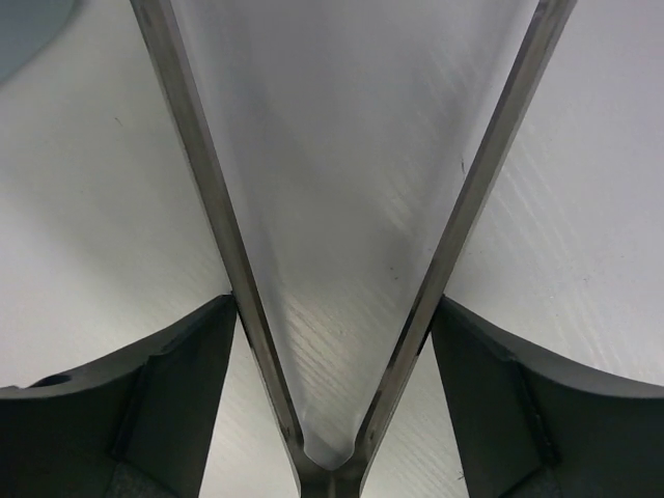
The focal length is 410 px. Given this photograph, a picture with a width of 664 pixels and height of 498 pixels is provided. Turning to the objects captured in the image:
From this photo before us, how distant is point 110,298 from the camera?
150 mm

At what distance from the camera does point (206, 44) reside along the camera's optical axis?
120 millimetres

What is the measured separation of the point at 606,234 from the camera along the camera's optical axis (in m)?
0.141

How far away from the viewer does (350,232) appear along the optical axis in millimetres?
141

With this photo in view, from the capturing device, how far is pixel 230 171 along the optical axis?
0.437 feet

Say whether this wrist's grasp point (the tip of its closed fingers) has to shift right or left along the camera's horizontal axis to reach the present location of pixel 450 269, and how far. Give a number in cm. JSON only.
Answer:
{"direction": "right", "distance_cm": 4.3}

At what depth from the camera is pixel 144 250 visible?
5.63 inches

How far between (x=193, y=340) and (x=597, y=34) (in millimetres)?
145

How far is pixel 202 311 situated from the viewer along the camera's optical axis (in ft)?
0.413

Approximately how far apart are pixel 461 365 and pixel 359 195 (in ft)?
0.203

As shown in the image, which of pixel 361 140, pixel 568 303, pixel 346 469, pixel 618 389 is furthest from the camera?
pixel 346 469

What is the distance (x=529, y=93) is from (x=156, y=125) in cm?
11.7

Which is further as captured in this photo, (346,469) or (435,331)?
(346,469)

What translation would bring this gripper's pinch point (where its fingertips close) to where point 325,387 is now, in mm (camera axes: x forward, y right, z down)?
(15, -3, 35)

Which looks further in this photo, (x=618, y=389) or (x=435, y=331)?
(x=435, y=331)

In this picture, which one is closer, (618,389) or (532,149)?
(618,389)

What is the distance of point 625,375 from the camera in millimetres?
162

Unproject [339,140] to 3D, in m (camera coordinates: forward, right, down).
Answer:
(0.130, 0.001, -0.036)

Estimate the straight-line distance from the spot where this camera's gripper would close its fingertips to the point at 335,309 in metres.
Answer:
0.003

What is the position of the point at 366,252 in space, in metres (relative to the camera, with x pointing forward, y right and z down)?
(0.143, 0.011, 0.000)

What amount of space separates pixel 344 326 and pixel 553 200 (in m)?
0.085

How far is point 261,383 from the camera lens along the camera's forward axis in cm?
16.3

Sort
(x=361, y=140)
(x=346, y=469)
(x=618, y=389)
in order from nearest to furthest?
(x=618, y=389) → (x=361, y=140) → (x=346, y=469)

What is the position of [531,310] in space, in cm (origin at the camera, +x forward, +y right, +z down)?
(15.1, 7.3, 2.1)

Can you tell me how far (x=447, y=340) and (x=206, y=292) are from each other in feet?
0.283

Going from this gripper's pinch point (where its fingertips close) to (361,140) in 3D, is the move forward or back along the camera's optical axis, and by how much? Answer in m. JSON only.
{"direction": "back", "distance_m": 0.019}

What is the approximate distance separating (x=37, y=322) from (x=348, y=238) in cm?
12.3
